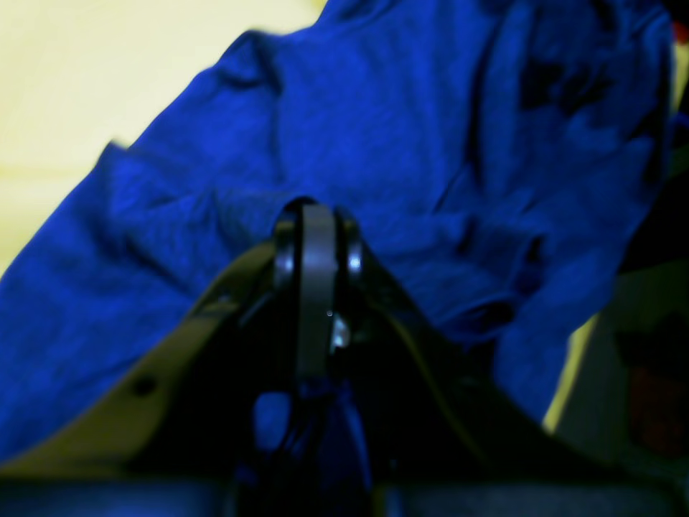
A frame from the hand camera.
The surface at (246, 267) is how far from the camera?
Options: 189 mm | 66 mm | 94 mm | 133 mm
94 mm
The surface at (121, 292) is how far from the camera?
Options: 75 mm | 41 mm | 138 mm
138 mm
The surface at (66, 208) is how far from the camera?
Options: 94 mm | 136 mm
136 mm
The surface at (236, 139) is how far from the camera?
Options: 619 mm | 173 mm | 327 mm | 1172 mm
173 mm
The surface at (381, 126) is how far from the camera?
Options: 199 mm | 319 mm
199 mm
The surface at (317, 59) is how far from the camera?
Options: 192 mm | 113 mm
192 mm
